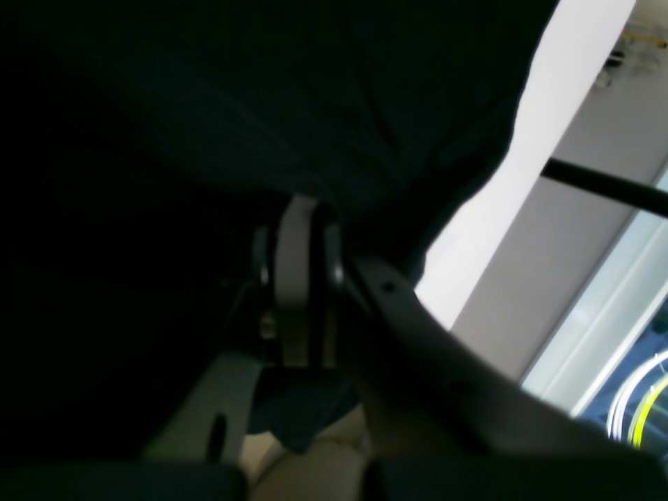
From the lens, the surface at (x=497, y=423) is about 2.0 in away.
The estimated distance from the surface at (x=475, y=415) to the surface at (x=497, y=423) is 0.1 in.
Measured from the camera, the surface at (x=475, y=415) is 2.0 in away.
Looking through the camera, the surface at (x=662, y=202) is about 12.0 in away.
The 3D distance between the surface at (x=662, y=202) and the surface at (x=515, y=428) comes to 13.6 in.
